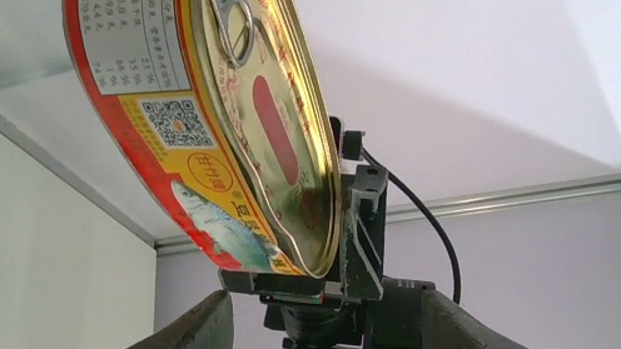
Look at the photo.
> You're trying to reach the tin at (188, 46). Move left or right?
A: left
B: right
A
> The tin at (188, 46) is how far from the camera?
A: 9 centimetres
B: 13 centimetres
B
